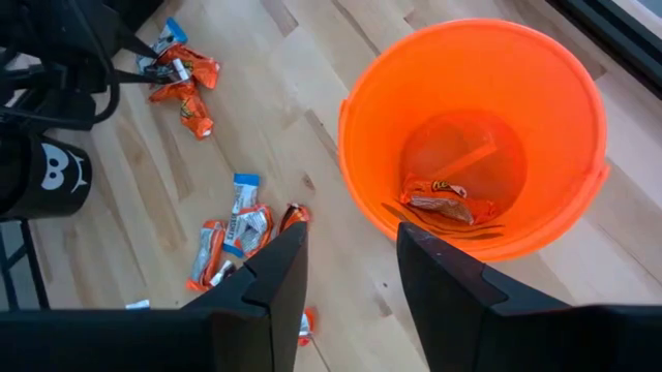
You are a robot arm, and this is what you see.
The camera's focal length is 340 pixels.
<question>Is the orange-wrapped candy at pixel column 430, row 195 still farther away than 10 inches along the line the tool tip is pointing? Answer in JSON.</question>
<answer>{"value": false}</answer>
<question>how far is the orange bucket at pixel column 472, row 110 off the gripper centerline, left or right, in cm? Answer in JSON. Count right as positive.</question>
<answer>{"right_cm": 11.4}</answer>
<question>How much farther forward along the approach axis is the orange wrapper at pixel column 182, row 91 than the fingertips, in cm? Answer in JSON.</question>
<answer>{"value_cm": 34.3}</answer>
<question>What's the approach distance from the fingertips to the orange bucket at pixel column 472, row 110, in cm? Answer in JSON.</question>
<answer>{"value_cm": 20.2}</answer>
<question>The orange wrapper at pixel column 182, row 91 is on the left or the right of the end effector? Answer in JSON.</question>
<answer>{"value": "left"}</answer>
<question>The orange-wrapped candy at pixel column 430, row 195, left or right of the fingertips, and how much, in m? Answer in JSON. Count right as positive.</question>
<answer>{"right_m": 0.075}</answer>
